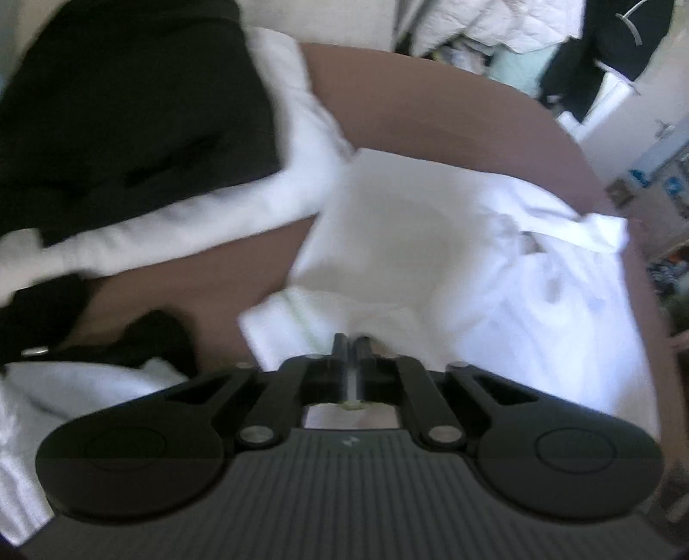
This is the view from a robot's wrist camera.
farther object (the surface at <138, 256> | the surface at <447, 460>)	the surface at <138, 256>
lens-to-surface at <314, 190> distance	27 cm
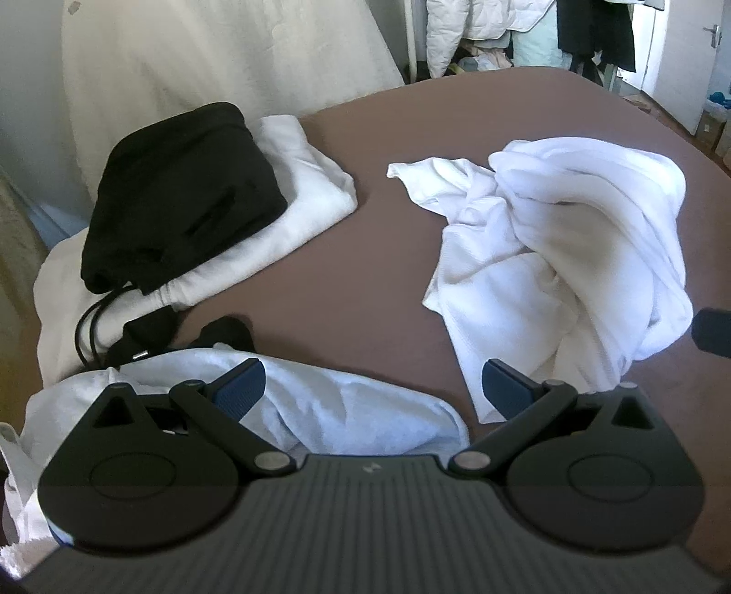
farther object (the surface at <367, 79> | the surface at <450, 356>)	the surface at <367, 79>
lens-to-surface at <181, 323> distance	38 cm
